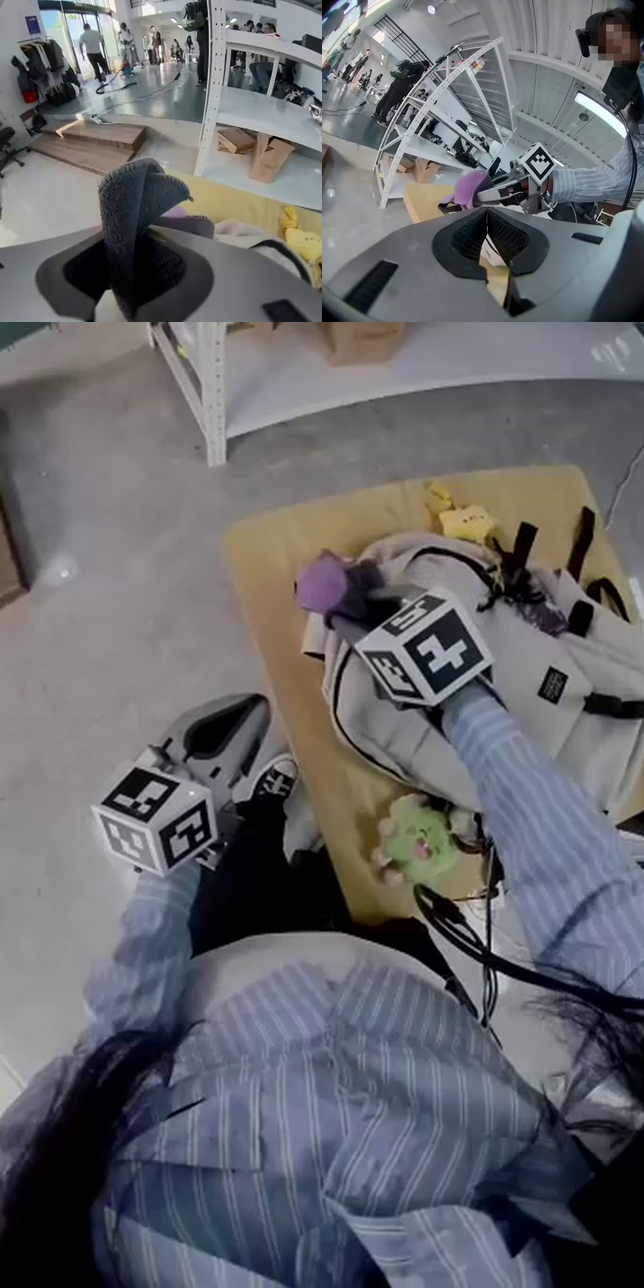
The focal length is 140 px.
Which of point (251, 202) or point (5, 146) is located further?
point (5, 146)

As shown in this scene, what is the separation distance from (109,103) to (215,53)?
5.973 feet

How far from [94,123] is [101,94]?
116.2 cm

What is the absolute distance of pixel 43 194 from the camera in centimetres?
105.1

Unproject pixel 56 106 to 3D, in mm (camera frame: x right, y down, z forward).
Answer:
(-2102, -1149, 2140)

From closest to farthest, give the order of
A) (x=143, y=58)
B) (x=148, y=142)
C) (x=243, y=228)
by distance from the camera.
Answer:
(x=243, y=228), (x=148, y=142), (x=143, y=58)

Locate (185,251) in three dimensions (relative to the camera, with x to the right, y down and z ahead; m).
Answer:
(0.016, 0.051, 0.071)

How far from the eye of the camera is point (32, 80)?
1.669m

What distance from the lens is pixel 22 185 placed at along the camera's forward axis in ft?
3.560

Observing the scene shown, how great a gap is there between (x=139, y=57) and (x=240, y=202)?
6.060m

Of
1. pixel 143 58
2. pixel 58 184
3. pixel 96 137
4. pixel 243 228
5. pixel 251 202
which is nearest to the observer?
pixel 243 228

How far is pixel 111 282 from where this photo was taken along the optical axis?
0.074m

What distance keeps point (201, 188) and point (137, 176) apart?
0.728ft

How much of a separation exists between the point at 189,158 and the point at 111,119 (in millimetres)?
1068

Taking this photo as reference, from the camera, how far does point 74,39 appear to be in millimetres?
2638

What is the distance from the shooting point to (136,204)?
0.244 ft

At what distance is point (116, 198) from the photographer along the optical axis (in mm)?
72

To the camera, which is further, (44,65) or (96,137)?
(44,65)

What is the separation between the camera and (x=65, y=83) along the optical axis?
2.244 metres

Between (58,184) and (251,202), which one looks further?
(58,184)

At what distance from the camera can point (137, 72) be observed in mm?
3784

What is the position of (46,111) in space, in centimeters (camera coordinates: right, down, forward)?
(-221.9, -99.8, 198.6)

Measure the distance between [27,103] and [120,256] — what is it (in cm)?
326.3
